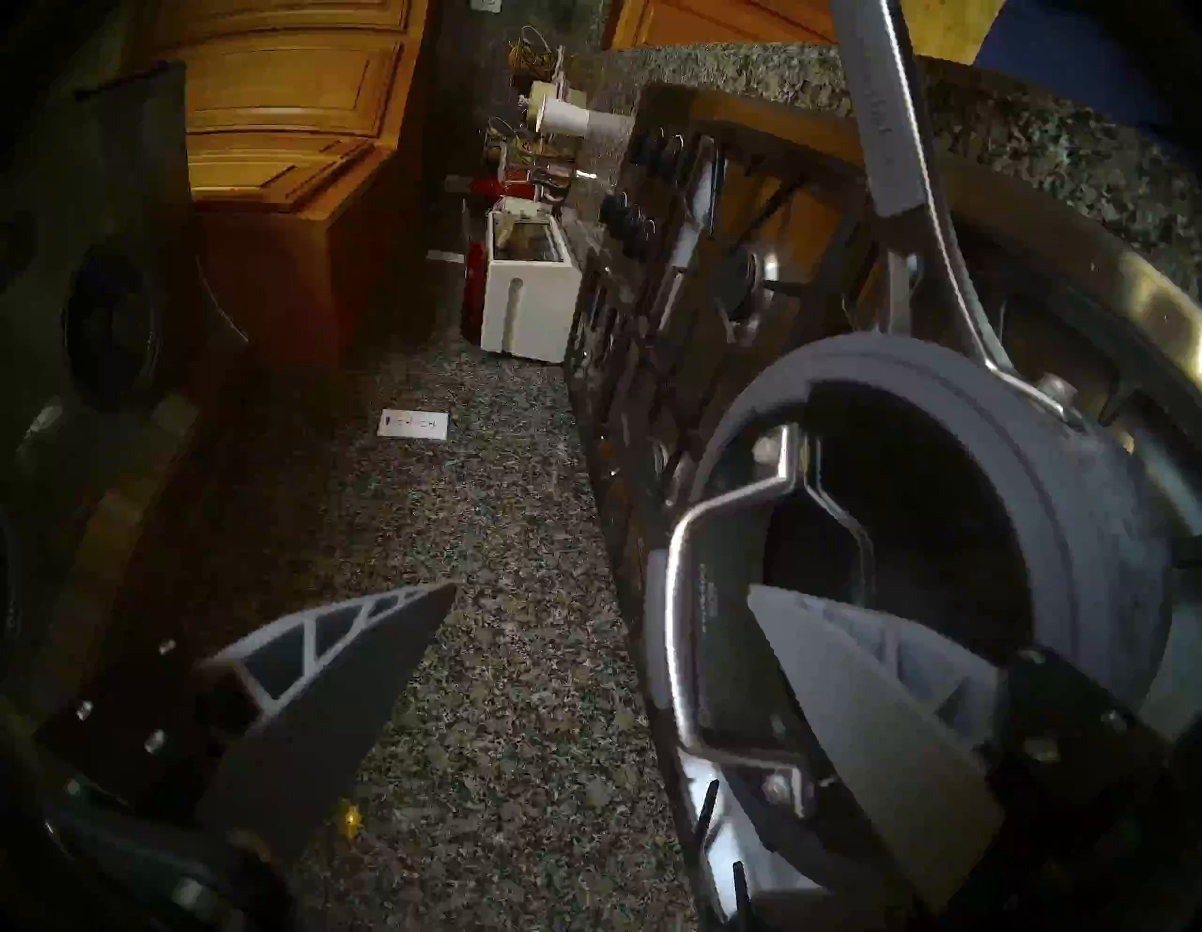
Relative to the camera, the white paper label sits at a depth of 75.4 centimetres.
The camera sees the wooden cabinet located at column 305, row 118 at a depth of 104.2 centimetres.
